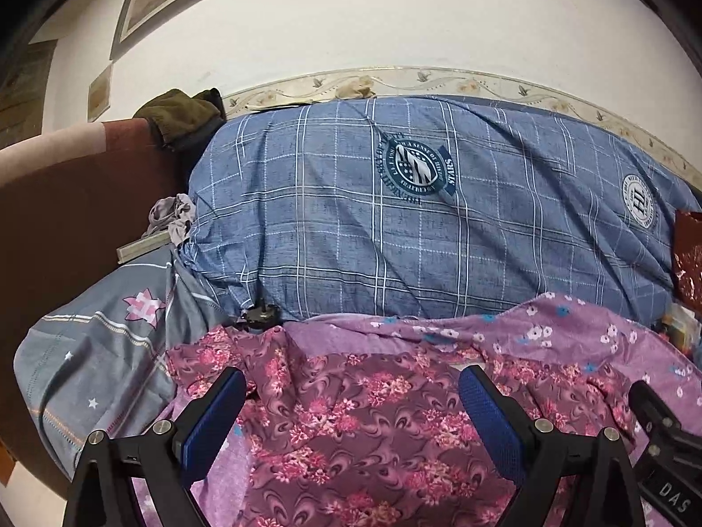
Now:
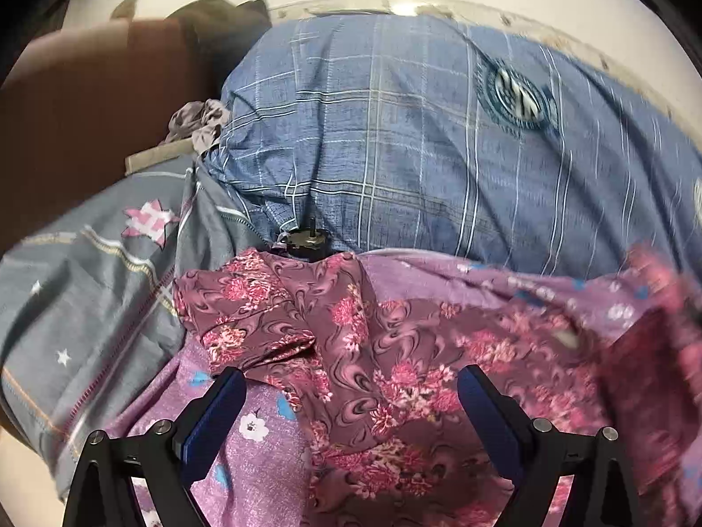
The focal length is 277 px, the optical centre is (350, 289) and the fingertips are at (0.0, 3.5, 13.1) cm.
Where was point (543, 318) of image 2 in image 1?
[453, 352]
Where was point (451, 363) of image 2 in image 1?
[352, 397]
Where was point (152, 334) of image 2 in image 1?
[154, 388]
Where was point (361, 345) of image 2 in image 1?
[284, 388]
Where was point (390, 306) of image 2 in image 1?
[315, 361]
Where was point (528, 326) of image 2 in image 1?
[429, 362]
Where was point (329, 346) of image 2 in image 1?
[263, 390]
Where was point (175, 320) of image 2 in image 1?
[169, 379]
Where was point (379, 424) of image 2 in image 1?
[295, 437]
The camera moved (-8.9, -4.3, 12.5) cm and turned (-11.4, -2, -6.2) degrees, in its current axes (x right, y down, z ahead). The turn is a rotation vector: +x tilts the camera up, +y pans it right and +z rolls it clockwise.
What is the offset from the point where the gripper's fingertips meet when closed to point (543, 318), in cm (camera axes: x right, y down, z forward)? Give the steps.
Match in image 1: (453, 352)
Lens distortion: too large to triangulate
Estimated depth ≈ 26.1 cm
Right of the camera ≈ 22.2 cm
Down from the camera ≈ 3.3 cm
From the fingertips = (right, down, depth) − fingertips = (22.2, 3.3, 26.1) − (0.0, 3.5, 13.1) = (22.2, -0.2, 13.0) cm
Between the fingers? no
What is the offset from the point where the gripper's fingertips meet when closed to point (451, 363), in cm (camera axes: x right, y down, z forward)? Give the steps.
Match in image 1: (352, 397)
Lens distortion: too large to triangulate
Estimated depth ≈ 23.9 cm
Right of the camera ≈ 9.4 cm
Down from the camera ≈ 6.8 cm
From the fingertips = (right, down, depth) − fingertips = (9.4, 6.8, 23.9) − (0.0, 3.5, 13.1) = (9.4, 3.3, 10.8) cm
Between the fingers? no
